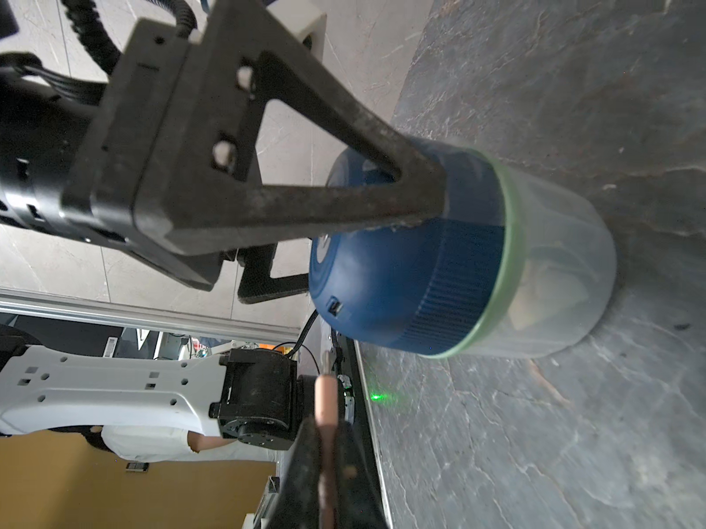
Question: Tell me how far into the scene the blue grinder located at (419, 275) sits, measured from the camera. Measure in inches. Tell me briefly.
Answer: Estimated at 3.8 in.

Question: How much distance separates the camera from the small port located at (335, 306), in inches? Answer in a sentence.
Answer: I'd estimate 4.3 in.

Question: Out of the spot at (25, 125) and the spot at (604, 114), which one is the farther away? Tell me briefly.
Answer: The spot at (604, 114).

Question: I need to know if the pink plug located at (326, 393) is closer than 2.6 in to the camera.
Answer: nope

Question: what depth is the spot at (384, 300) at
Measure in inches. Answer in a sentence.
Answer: It's 3.9 in away.

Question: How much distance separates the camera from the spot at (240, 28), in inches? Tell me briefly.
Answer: About 3.0 in.

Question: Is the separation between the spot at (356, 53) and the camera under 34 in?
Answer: yep

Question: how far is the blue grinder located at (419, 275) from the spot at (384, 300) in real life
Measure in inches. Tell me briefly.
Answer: Around 0.5 in.

